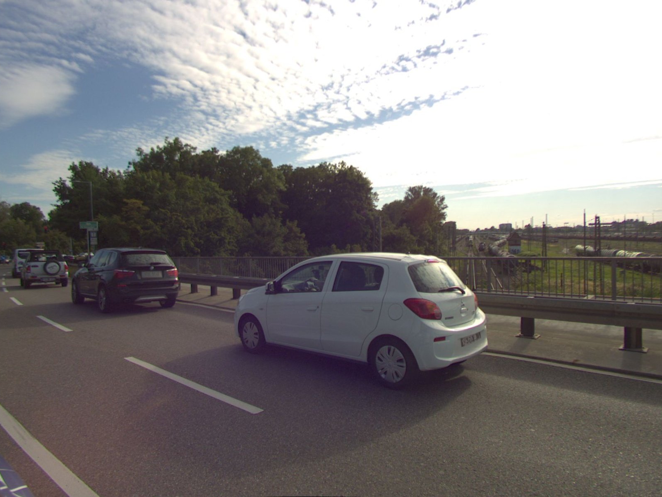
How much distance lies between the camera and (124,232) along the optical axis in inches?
1508

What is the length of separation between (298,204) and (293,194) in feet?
6.86

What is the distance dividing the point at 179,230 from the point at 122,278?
26.1 meters

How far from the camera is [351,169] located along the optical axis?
70036 millimetres

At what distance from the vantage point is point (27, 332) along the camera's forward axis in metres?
7.86

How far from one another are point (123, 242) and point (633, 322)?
3698 cm

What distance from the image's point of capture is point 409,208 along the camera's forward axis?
7865cm

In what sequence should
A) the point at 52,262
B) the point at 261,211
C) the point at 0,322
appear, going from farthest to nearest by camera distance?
the point at 261,211, the point at 52,262, the point at 0,322

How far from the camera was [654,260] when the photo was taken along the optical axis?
7.69 meters

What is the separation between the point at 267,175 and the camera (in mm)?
58488

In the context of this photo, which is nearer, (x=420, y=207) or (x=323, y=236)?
(x=323, y=236)

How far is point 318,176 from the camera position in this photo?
71.0 m

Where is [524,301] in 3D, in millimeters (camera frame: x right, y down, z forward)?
(2870, 758, 6282)

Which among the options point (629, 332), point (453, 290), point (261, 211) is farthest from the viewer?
point (261, 211)

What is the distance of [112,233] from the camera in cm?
3657

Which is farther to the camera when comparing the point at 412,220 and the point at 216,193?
the point at 412,220

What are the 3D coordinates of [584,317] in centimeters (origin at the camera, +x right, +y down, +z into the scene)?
(348, 92, 586)

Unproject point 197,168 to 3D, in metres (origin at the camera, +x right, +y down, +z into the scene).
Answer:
(-18.80, -10.98, 57.31)

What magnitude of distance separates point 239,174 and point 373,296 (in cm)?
5813

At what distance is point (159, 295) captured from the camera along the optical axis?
33.2 feet

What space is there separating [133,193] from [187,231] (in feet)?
25.1

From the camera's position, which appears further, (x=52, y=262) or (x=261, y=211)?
(x=261, y=211)

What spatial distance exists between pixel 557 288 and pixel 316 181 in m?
63.0
